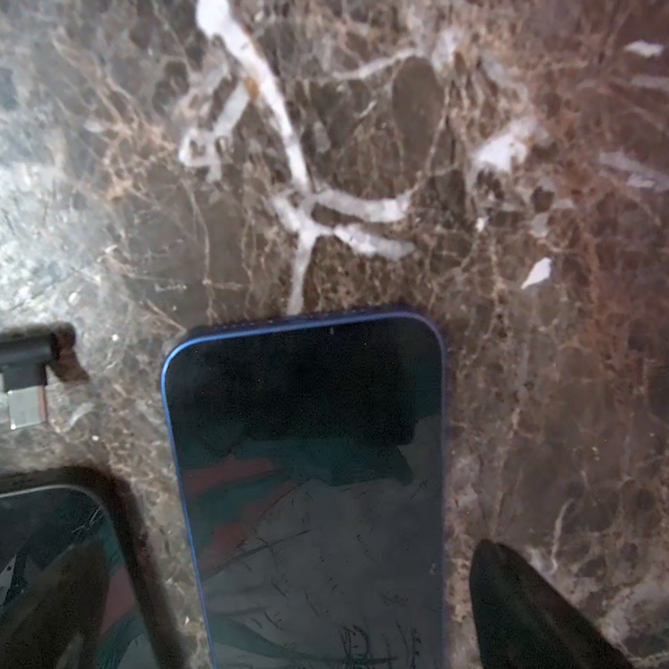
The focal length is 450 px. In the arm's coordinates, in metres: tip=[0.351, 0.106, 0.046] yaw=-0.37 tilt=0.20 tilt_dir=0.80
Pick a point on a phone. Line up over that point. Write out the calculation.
Phone: at (304, 406)
Going straight down, the gripper lands at: (277, 480)
Gap right in the picture ≈ 0.007 m
Gap up in the picture ≈ 0.021 m
Picture right, in the arm's axes = (cos(yaw), sin(yaw)) = (cos(-0.37), sin(-0.37)) = (0.932, -0.362)
Picture up, in the arm's axes = (-sin(yaw), cos(yaw)) = (0.362, 0.932)
Move = gap right × picture right + gap up × picture up = 0.007 × (0.932, -0.362) + 0.021 × (0.362, 0.932) = (0.014, 0.017) m
Target = tip + move = (0.351, 0.106) + (0.014, 0.017) = (0.365, 0.123) m
Distance to move = √(0.014² + 0.017²) = 0.022 m
Lined up to begin with (within 0.02 m)? 0.022 ≥ 0.02, so no
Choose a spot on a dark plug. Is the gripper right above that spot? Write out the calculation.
Dark plug: at (19, 359)
Going straight down, the gripper lands at: (277, 480)
Gap right in the picture ≈ -0.062 m
Gap up in the picture ≈ 0.035 m
Picture right, in the arm's axes = (cos(yaw), sin(yaw)) = (cos(-0.37), sin(-0.37)) = (0.932, -0.362)
Picture up, in the arm's axes = (-sin(yaw), cos(yaw)) = (0.362, 0.932)
Move = gap right × picture right + gap up × picture up = -0.062 × (0.932, -0.362) + 0.035 × (0.362, 0.932) = (-0.045, 0.055) m
Target = tip + move = (0.351, 0.106) + (-0.045, 0.055) = (0.306, 0.161) m
Distance to move = √((-0.045)² + 0.055²) = 0.071 m
Lined up (within 0.02 m)? 0.071 ≥ 0.02, so no
